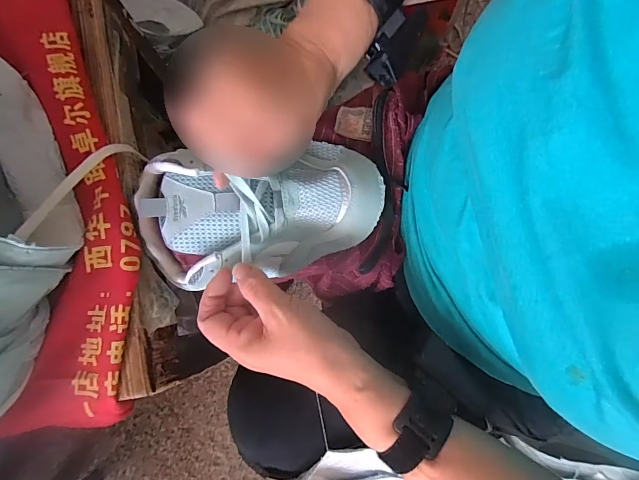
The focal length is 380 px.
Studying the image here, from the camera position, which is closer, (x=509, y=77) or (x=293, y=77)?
(x=509, y=77)

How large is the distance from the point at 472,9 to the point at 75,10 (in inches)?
31.38

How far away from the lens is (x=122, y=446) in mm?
725

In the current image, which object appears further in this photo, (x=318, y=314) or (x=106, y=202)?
(x=106, y=202)

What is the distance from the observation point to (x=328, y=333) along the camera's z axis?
276 mm

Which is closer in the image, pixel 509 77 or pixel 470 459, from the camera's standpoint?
pixel 509 77

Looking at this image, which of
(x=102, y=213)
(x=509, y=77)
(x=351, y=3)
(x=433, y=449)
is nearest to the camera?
(x=509, y=77)

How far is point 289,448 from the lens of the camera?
1.110 ft

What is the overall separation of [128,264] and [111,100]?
170 millimetres

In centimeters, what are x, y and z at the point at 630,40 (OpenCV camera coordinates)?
(12.3, -7.9, 14.9)

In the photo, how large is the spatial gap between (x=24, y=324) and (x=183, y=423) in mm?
566

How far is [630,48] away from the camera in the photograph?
0.149m

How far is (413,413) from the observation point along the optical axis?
263 mm

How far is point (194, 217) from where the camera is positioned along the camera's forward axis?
31.8cm

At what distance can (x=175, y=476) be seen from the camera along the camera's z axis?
72.4cm

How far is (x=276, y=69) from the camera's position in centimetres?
28.2

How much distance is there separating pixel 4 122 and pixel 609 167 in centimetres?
42.8

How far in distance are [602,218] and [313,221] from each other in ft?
0.669

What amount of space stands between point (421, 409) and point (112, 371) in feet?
0.801

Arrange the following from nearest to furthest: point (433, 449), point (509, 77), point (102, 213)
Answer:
point (509, 77) < point (433, 449) < point (102, 213)

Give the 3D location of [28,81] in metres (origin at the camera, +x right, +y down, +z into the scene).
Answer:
(-0.263, -0.142, 0.340)

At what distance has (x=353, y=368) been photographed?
269 mm

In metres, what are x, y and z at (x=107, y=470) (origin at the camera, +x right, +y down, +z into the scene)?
(-0.404, 0.440, 0.720)
